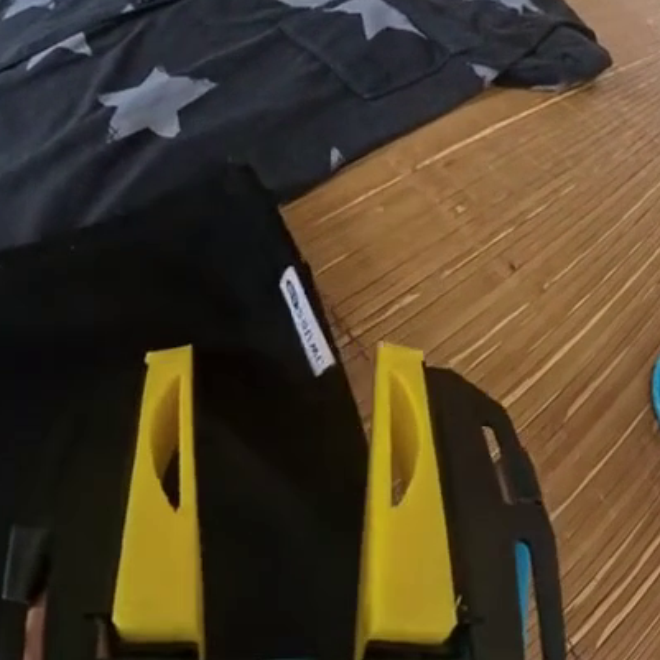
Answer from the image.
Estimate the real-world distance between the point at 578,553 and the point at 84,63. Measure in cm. 46.4
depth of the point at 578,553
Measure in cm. 19.9
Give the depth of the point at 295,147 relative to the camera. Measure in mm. 276
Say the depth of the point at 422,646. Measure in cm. 5.9
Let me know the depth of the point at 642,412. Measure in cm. 23.4
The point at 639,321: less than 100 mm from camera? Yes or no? No.
